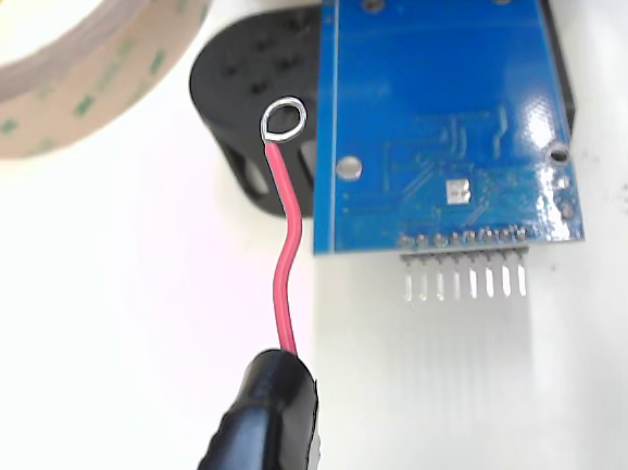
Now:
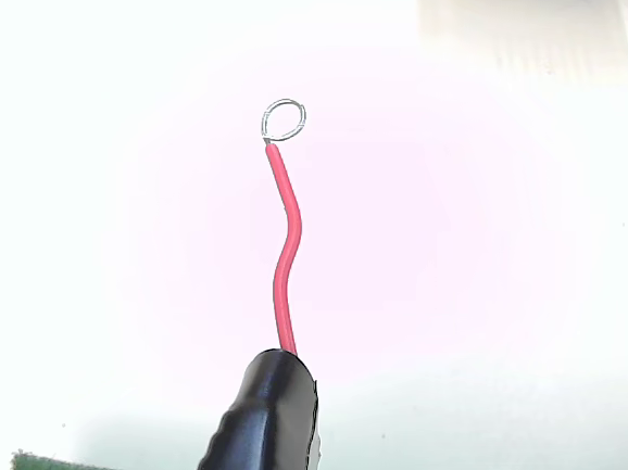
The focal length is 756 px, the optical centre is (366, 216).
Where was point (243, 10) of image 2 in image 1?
[155, 311]
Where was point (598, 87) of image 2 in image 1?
[489, 378]
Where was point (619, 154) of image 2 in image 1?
[504, 451]
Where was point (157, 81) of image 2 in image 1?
[89, 388]
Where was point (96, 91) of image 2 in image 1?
[43, 392]
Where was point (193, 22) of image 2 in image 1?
[113, 324]
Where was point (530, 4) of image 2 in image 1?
[426, 286]
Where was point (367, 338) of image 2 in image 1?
out of view
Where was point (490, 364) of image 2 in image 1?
out of view
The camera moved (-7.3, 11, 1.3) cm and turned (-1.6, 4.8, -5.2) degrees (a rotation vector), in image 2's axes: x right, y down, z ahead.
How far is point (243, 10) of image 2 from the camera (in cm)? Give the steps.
Match in image 1: (155, 311)
Lens distortion: too large to triangulate
Estimated depth ≈ 29.9 cm
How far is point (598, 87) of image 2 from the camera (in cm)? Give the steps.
Match in image 1: (489, 378)
Lens distortion: too large to triangulate
Estimated depth ≈ 27.8 cm
